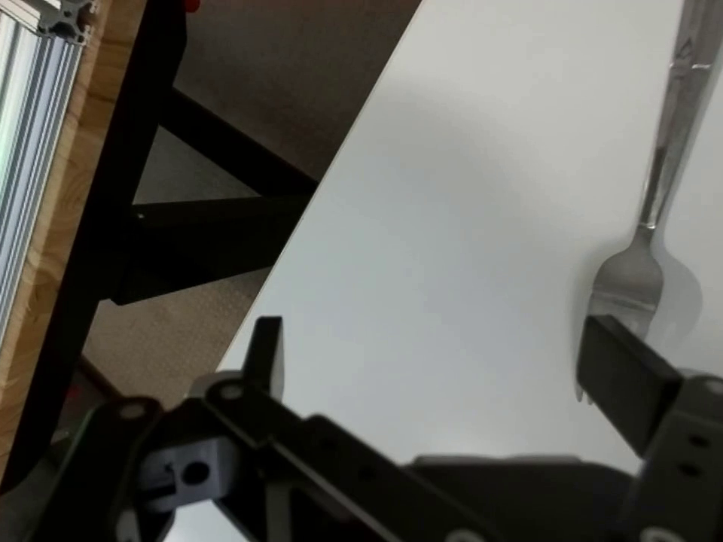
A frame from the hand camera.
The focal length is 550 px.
Please tell me the depth of the spot at pixel (632, 86) as seen from the camera. Give it in inches. Format: JSON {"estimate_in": 9.4}
camera to the spot at pixel (191, 463) distance pls
Give it in inches. Format: JSON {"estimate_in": 4.4}
Compute the depth of the spot at pixel (437, 474) in camera coordinates. Give it in inches. Format: JSON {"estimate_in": 3.6}
